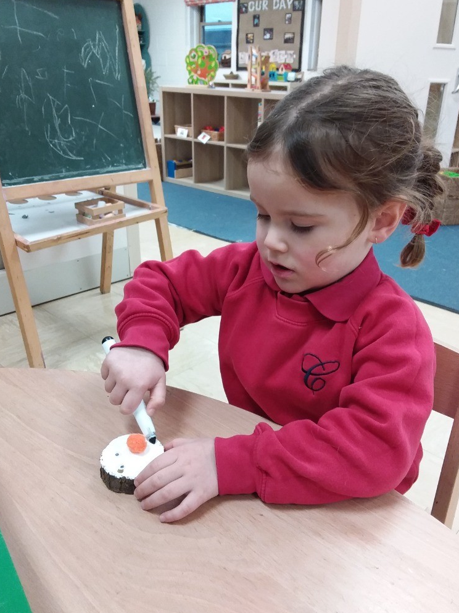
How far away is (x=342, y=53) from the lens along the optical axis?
3.15 meters

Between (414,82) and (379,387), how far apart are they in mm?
3547

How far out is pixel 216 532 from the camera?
0.50m

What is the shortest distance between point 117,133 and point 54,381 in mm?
1411

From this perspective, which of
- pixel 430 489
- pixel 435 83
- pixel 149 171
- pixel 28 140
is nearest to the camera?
pixel 430 489

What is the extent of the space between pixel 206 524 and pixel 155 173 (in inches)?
66.8

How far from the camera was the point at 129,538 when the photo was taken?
49 centimetres

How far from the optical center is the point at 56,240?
1659 mm

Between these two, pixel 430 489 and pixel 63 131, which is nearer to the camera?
pixel 430 489

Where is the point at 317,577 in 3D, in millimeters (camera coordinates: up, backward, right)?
(-244, -454, 79)

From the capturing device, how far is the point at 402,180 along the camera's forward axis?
648mm

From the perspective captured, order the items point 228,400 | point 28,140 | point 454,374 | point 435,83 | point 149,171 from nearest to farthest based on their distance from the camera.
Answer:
point 454,374 → point 228,400 → point 28,140 → point 149,171 → point 435,83

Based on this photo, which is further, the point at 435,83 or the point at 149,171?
the point at 435,83

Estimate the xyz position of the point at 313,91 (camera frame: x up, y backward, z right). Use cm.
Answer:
(28, -65, 11)

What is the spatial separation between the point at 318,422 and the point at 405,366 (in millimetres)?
119

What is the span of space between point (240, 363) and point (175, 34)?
6.45 metres

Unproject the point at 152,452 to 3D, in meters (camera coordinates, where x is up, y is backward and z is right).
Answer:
(-0.17, -0.59, -0.09)

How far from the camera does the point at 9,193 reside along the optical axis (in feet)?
5.27

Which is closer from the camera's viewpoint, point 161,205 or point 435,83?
point 161,205

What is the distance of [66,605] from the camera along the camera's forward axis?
43cm

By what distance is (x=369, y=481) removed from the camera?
54 centimetres

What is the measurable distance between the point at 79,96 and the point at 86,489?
5.22 ft

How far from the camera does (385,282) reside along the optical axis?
2.31 ft
